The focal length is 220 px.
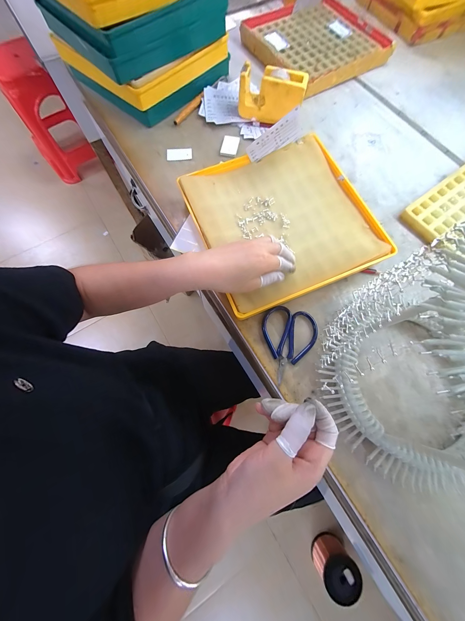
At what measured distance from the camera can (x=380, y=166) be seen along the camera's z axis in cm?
45.0

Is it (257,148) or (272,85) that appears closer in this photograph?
(257,148)

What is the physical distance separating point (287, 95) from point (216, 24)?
19.7 centimetres

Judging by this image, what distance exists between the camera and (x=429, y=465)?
253 mm

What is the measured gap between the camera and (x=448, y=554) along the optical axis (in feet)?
0.857

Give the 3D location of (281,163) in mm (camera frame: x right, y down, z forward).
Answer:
(88, -265, 395)

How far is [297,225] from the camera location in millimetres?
365

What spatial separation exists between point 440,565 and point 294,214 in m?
0.496

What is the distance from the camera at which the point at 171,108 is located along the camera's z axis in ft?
1.578

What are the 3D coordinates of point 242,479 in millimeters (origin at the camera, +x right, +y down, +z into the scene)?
(8, 144, 186)

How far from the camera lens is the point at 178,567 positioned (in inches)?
7.99

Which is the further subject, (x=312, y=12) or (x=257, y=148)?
(x=312, y=12)

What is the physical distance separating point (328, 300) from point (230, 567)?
3.508 ft

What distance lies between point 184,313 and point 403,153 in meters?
0.988

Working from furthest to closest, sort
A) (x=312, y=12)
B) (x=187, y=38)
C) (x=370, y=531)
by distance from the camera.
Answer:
(x=312, y=12), (x=187, y=38), (x=370, y=531)

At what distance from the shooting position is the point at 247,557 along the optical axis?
80.0 centimetres

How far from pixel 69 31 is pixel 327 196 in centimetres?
55.4

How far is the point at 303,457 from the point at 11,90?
179.4 cm

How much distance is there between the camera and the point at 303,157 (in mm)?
391

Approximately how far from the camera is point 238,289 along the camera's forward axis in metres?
0.277

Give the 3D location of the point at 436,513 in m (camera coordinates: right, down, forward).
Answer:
(0.251, 0.250, 0.269)

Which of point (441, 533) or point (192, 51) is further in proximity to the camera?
point (192, 51)

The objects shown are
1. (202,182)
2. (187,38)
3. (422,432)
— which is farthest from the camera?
(187,38)
